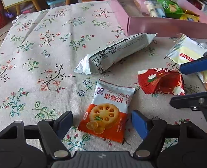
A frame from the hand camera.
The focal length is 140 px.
distance from camera to the red packet located at column 160, row 83: 17 cm
distance from camera to the long silver packet located at column 116, row 53: 19 cm
distance from camera to point column 124, row 67: 21 cm
distance from camera to the orange-and-white biscuit packet located at column 106, row 114: 15 cm
distance from camera to the pink box located at column 168, row 26: 23 cm
distance from camera to point column 122, row 43: 19 cm
